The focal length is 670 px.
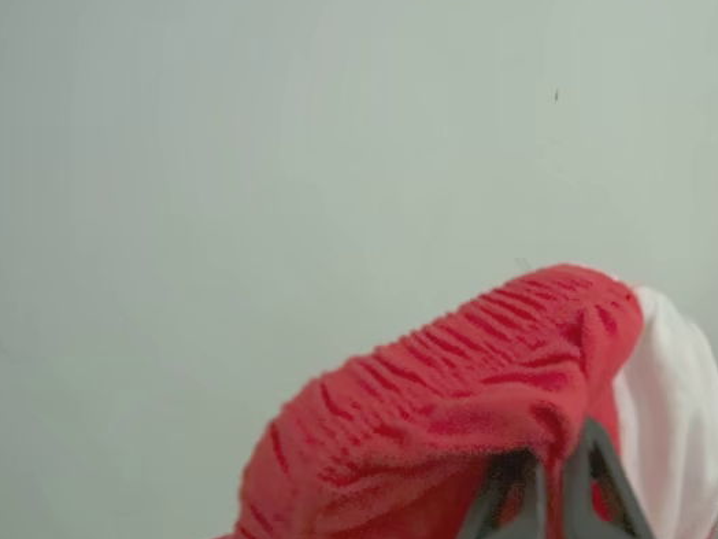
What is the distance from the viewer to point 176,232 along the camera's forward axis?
1.737 ft

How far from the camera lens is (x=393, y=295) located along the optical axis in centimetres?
61.9

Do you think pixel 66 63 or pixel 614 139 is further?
pixel 614 139

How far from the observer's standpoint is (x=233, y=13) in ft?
1.607

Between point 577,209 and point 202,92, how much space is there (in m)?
0.355

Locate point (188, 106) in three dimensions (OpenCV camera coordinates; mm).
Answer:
(-107, -104, 502)

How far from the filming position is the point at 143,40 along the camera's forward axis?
1.569ft

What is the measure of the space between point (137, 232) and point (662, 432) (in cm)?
46.3

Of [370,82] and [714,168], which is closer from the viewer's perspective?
[370,82]

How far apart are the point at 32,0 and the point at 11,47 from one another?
2.9 centimetres

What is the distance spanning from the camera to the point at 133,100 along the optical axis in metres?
0.489

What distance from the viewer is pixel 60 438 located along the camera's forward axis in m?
0.557

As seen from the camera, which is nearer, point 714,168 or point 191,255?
point 191,255

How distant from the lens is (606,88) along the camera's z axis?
61.3cm

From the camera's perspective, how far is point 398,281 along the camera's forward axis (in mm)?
616

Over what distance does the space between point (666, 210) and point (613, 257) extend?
0.081m

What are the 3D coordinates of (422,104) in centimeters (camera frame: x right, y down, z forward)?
(5.2, -12.9, 55.9)
